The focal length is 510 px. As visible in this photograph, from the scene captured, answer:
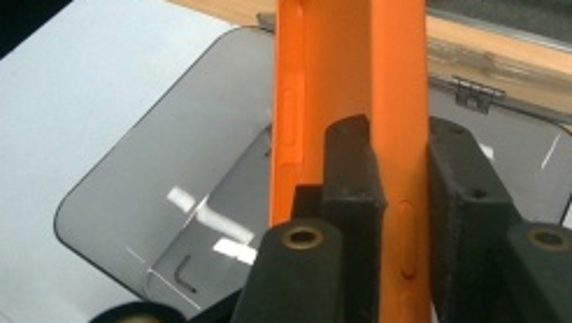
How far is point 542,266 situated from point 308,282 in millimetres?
29

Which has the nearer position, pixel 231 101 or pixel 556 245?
pixel 556 245

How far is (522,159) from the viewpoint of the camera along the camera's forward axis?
25.3 centimetres

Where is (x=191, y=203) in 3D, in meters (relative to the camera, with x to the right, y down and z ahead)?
(-0.068, 0.030, 0.387)

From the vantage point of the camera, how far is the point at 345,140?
0.308 feet

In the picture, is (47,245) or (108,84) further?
(108,84)

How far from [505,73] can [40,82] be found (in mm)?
428

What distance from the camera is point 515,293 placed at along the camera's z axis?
6.4 cm

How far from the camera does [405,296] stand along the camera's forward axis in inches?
3.39

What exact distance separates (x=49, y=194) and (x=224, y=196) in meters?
0.148

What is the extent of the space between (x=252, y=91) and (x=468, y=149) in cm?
30.4

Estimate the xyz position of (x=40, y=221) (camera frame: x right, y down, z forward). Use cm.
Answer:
(-18.4, 4.5, 41.1)

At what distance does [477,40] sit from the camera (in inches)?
17.15

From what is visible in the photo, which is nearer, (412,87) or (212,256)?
(412,87)

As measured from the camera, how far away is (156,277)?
1.169 feet

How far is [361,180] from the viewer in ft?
0.260

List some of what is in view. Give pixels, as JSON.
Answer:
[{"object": "grey box", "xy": [159, 205]}, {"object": "orange case", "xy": [356, 31]}]

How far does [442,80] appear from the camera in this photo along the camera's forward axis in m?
0.273
